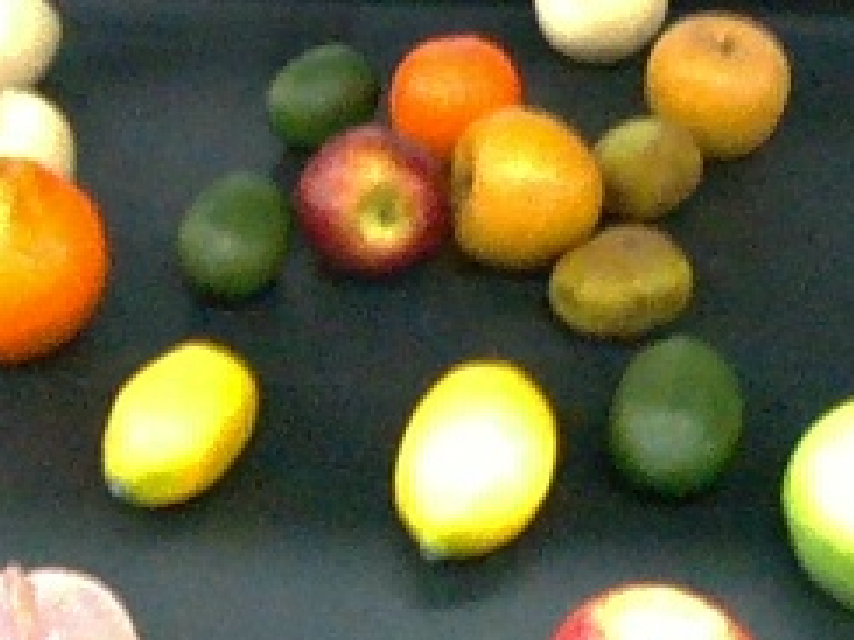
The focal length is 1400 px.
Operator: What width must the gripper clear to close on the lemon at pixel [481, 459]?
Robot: 0.070 meters.
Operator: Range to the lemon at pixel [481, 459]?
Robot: 0.571 meters.
